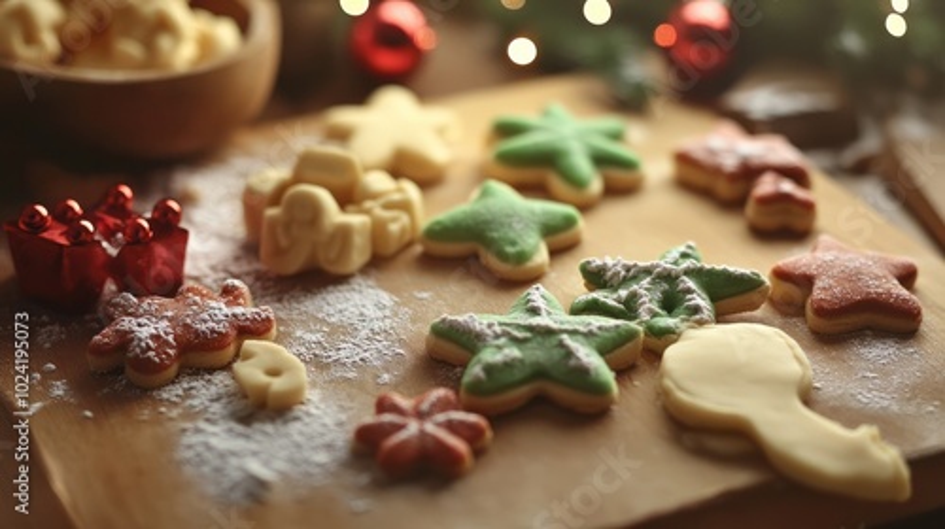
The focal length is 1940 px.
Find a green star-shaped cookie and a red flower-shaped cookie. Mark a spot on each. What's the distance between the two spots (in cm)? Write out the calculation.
Green star-shaped cookie: at (535, 354), depth ≈ 63.2 cm
Red flower-shaped cookie: at (178, 331), depth ≈ 64.6 cm
Offset in the image plane ≈ 11.9 cm
Depth offset = 64.6 − 63.2 = 1.4 cm
Total distance = √(offset in the image plane² + depth offset²) = √(11.9² + 1.4²) = 12.0 cm
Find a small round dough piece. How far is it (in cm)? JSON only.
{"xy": [271, 375], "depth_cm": 63.5}
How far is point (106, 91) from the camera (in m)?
0.72
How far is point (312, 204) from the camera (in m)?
0.69
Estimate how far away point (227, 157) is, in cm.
78.6
